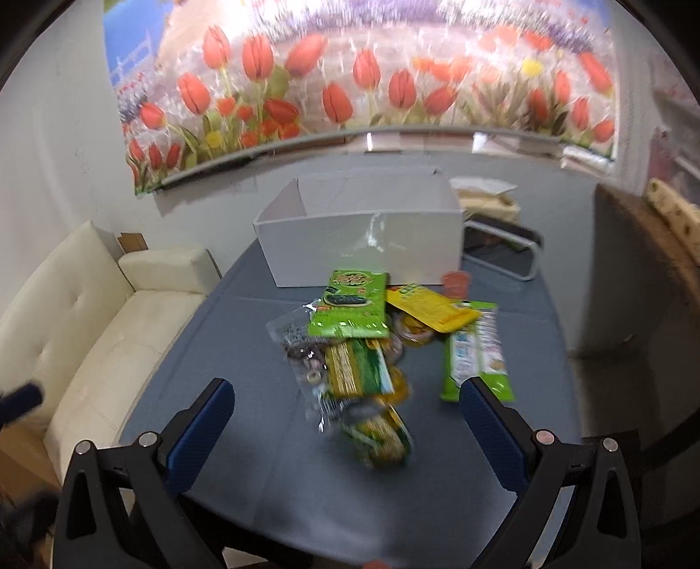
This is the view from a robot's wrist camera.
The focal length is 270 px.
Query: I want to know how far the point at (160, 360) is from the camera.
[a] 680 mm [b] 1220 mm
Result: a
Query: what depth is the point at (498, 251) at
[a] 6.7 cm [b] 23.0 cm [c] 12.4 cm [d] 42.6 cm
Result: d
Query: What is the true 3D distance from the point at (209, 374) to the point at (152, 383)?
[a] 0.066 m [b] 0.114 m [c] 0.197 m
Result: b
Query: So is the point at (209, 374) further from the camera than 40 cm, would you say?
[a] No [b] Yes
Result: a
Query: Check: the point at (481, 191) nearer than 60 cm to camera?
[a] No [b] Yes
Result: b
